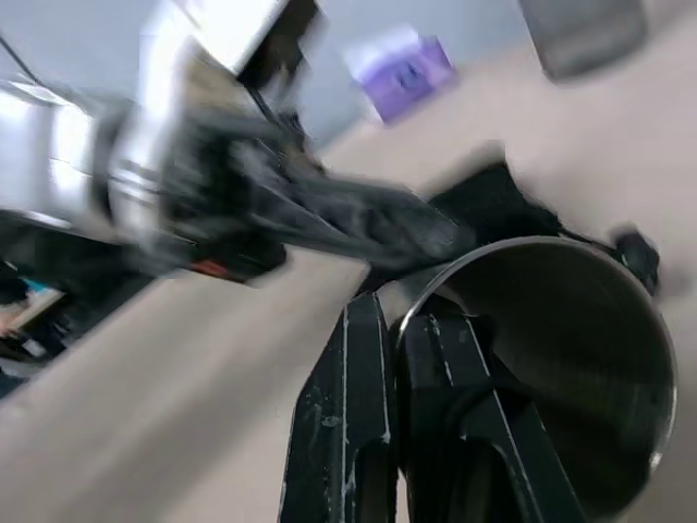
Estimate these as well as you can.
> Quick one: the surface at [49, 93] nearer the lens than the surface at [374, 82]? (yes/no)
Yes
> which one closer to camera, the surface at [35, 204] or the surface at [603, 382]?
surface at [603, 382]
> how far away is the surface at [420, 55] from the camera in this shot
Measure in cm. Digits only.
56.6
